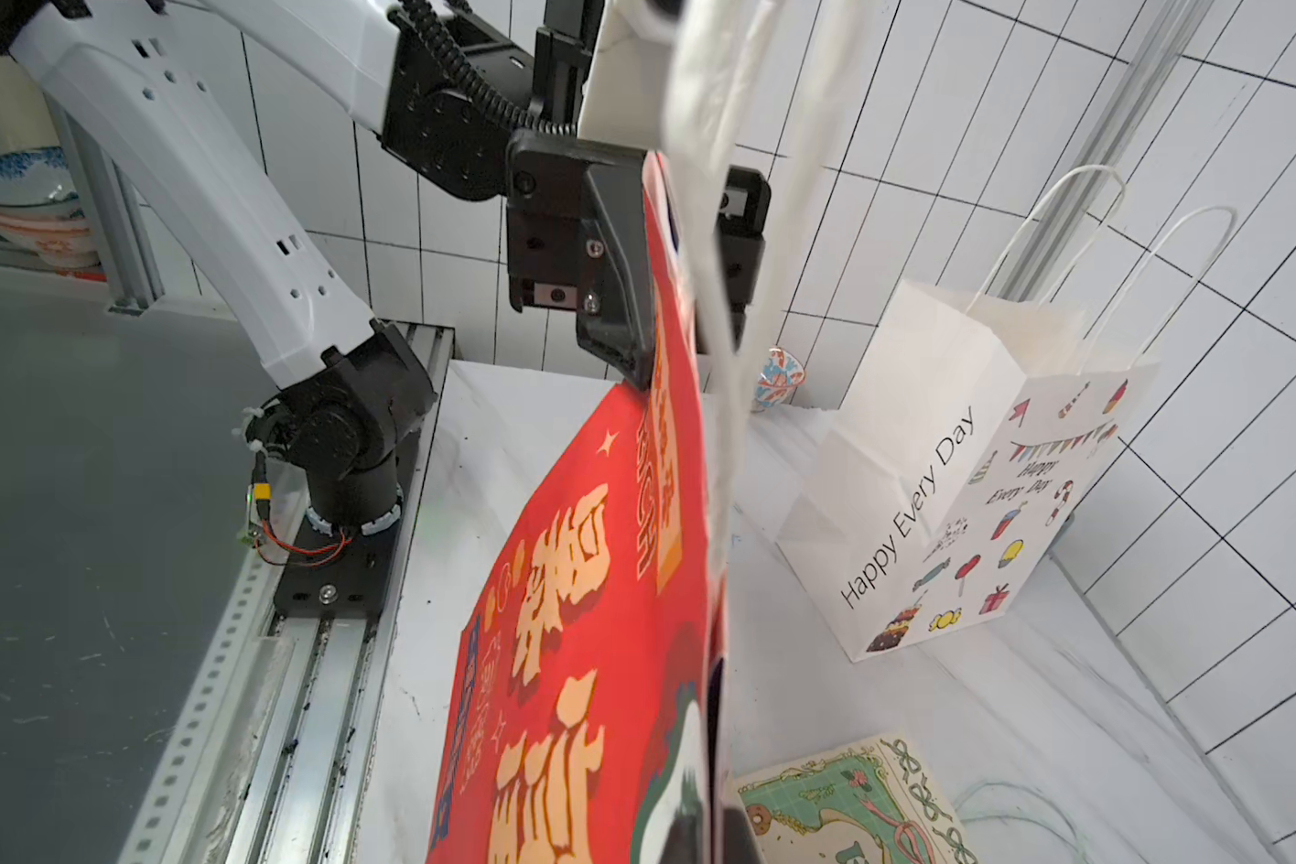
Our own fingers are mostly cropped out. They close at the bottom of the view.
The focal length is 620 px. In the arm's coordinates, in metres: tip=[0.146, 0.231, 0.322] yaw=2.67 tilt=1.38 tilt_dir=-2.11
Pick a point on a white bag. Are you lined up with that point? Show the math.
White bag: pixel (969, 445)
Going straight down, the gripper lands: below the picture
Gap right in the picture ≈ 0.213 m
Gap up in the picture ≈ 0.311 m
Picture right, in the arm's axes = (cos(yaw), sin(yaw)) = (cos(2.67), sin(2.67)) = (-0.891, 0.454)
Picture up, in the arm's axes = (-sin(yaw), cos(yaw)) = (-0.454, -0.891)
Move = gap right · picture right + gap up · picture up = 0.213 · (-0.891, 0.454) + 0.311 · (-0.454, -0.891) = (-0.331, -0.180) m
New position = tip + move = (0.146, 0.231) + (-0.331, -0.180) = (-0.185, 0.051) m
Length of the move = √((-0.331)² + (-0.180)²) = 0.377 m
Lined up (within 0.02 m)? 0.377 ≥ 0.02, so no
